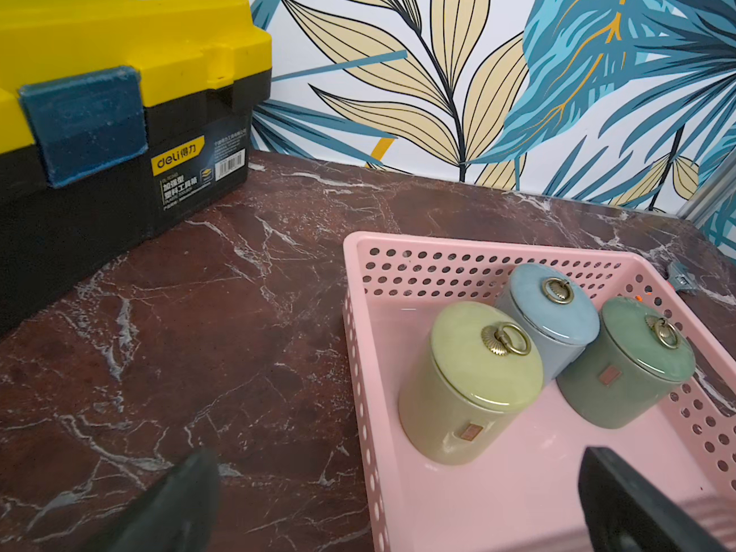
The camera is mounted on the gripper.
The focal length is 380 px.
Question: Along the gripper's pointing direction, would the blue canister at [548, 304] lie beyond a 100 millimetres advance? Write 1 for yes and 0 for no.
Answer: 1

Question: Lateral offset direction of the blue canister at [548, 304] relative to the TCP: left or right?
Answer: right

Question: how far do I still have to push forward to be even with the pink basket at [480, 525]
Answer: around 9.2 centimetres

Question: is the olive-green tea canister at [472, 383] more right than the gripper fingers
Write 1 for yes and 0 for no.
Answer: 1

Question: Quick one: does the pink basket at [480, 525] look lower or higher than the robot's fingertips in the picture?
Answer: lower

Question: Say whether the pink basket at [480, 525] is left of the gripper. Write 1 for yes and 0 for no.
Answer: 0

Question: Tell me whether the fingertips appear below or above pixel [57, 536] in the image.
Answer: above

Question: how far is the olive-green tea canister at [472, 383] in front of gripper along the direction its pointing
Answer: around 11.1 centimetres

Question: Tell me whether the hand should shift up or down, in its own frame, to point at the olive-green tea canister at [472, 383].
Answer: down

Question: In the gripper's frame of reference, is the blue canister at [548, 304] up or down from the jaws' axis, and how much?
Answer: down: 8.5 centimetres

